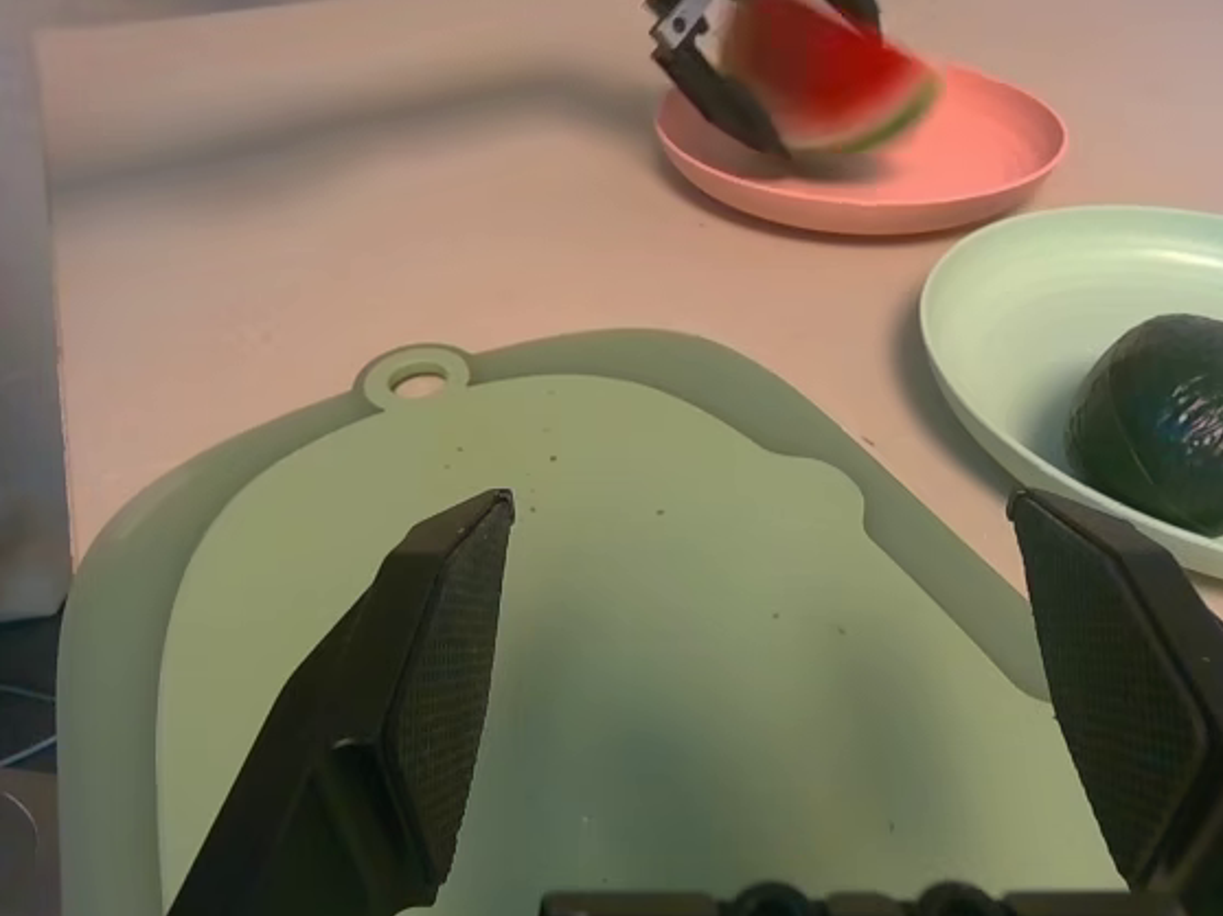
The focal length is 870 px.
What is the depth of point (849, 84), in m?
0.377
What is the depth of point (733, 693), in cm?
19.8
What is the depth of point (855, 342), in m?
0.304
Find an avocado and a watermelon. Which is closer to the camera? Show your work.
Avocado: at (1191, 424), depth ≈ 21.3 cm
Watermelon: at (840, 90), depth ≈ 37.9 cm
Compare the depths: 21.3 < 37.9
Closer to the camera: avocado
